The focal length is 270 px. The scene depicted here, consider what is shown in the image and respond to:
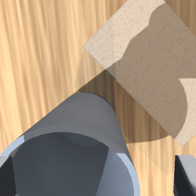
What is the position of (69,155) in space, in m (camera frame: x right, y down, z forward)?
(-0.022, 0.045, 0.212)

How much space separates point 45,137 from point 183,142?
0.105 m

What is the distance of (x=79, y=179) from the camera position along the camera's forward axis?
0.617 ft

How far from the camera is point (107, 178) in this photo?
0.176 meters

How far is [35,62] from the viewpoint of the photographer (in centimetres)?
21.7

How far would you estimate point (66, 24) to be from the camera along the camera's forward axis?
0.208 metres

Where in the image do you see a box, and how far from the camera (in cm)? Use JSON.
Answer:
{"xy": [163, 67], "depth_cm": 19.2}

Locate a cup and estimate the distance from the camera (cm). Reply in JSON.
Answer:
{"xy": [74, 152], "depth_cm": 21.7}

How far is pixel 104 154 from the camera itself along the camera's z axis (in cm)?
20.5

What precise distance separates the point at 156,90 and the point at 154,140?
0.054 meters

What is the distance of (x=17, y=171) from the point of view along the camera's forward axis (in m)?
0.151

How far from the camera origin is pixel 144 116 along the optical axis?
22.4 cm

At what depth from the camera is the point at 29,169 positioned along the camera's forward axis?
0.164 metres

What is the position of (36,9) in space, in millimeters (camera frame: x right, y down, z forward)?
(-46, -66, 206)

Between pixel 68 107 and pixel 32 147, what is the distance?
0.035 metres
